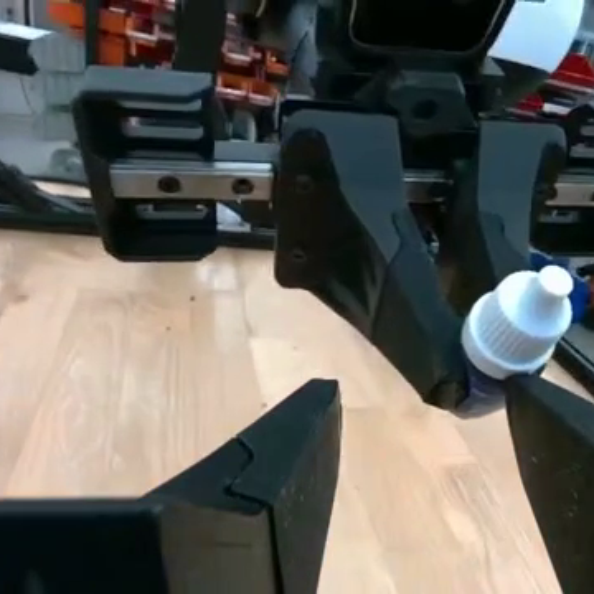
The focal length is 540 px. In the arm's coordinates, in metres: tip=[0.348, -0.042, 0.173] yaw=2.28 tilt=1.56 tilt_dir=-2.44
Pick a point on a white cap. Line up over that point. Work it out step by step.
White cap: pixel (520, 327)
Where the gripper would land: (426, 391)
Error right in the image ≈ 0.011 m
Error up in the image ≈ -0.010 m, after correcting for the viewing angle (in raw pixels, the point is above the landing spot)
Image right, in the arm's axes = (cos(yaw), sin(yaw)) = (cos(2.28), sin(2.28)) = (-0.651, 0.759)
Image up, in the arm's axes = (-sin(yaw), cos(yaw)) = (-0.759, -0.651)
Move = error right * image right + error up * image up = 0.011 * (-0.651, 0.759) + (-0.010) * (-0.759, -0.651) = (0.000, 0.015) m
Goal = tip + move = (0.348, -0.042) + (0.000, 0.015) = (0.348, -0.027) m
Length of the move = sqrt(0.000^2 + 0.015^2) = 0.015 m
Already lined up (within 0.02 m)? 0.015 < 0.02, so yes
